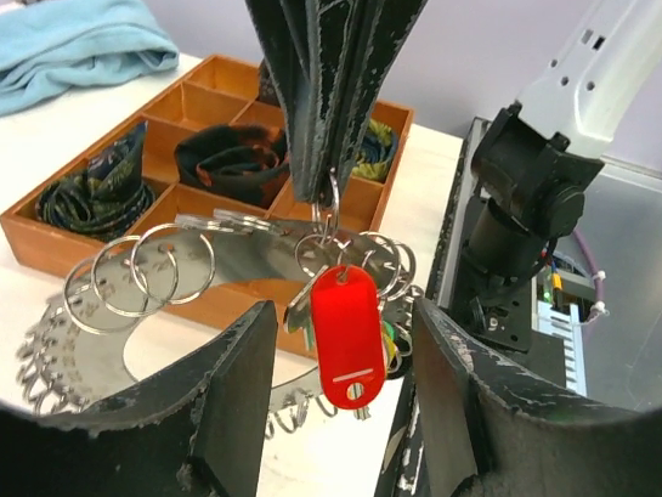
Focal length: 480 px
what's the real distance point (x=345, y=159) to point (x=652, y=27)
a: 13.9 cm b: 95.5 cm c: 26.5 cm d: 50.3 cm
c
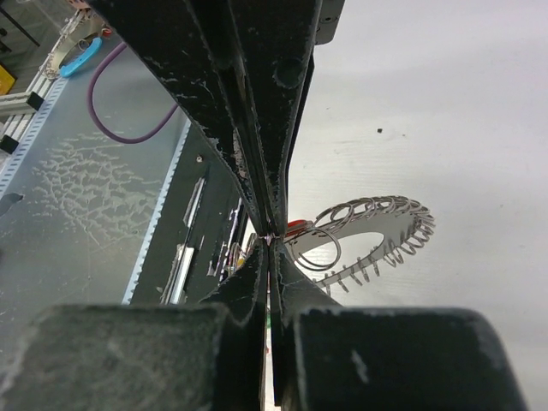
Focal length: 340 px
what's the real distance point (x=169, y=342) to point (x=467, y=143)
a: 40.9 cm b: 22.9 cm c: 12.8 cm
a
